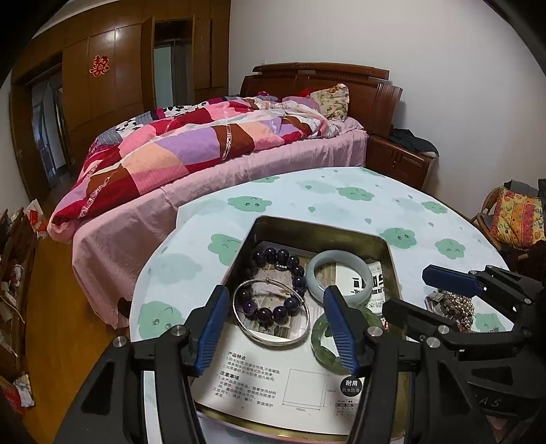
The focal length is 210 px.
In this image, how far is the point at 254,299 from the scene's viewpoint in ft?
0.640

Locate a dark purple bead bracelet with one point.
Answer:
[273, 256]

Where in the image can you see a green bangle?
(316, 342)

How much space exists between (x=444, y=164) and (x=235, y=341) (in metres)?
1.986

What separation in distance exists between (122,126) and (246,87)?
172.5 centimetres

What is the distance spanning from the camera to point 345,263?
234 mm

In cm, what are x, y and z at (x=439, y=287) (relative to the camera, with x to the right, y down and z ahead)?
(13.9, 4.4, 13.4)

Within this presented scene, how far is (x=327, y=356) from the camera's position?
14.0cm

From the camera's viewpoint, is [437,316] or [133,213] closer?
[437,316]

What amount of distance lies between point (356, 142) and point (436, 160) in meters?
0.804

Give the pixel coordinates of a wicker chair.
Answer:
(485, 222)

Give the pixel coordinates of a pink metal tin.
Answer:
[389, 263]

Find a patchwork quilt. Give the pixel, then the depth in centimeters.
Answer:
(191, 147), 72.7 centimeters

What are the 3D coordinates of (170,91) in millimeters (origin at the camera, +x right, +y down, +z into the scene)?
(-1877, -2576, 2738)

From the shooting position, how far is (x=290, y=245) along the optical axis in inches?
9.79

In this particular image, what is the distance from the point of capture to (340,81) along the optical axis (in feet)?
4.778

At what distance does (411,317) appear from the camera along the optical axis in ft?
0.315

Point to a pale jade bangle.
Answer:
[312, 273]

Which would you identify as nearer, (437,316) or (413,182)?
(437,316)

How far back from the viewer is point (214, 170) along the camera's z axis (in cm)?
77.6

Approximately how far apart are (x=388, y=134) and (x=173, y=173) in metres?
1.559

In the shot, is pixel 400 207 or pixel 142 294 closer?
pixel 142 294

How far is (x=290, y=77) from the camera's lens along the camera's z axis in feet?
5.944
